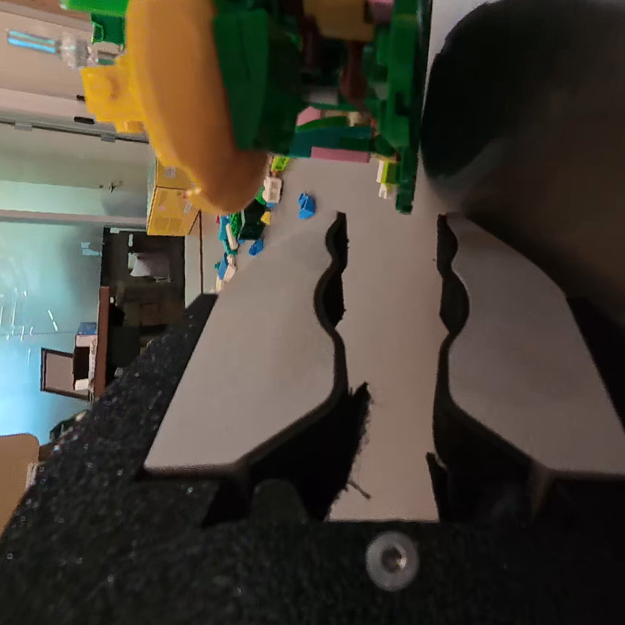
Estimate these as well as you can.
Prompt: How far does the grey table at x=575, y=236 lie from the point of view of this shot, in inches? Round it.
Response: 4 in.

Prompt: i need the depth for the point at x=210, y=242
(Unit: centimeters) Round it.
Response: 58 cm.

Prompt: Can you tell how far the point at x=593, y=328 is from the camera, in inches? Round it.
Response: 3 in.

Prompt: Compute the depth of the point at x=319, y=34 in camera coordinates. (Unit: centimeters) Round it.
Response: 6 cm.

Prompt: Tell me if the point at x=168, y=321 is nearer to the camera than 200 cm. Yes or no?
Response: No.

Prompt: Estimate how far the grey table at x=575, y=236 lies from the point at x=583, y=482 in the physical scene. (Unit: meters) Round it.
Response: 0.06 m.

